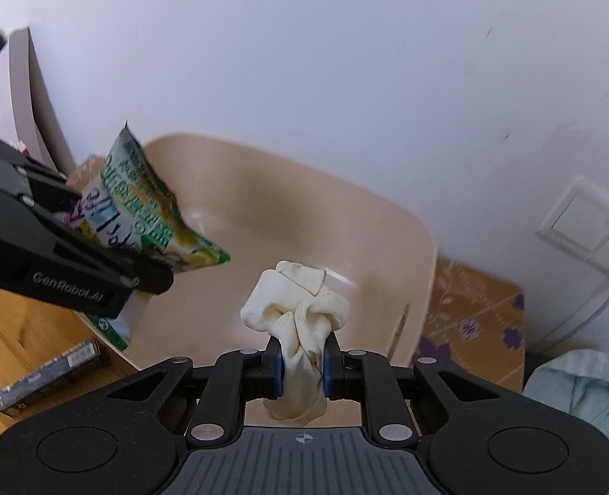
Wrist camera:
Along the camera's viewing axis, the point at <362, 156> is 0.295 m out.
Straight-line distance, the patterned mat at <472, 320> to the dark flat box at <50, 376>: 0.430 m.
Straight-line distance, the point at <288, 242> to the bin at <391, 231>: 0.102 m.
